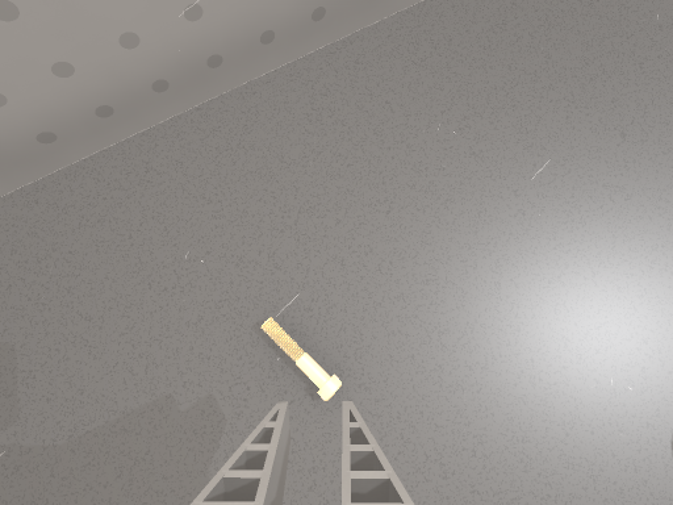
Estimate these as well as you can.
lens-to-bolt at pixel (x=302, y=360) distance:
0.201m
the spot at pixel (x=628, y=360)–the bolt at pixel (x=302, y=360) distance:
0.171m
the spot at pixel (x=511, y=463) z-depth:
0.198m
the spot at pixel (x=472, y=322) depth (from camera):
0.214m
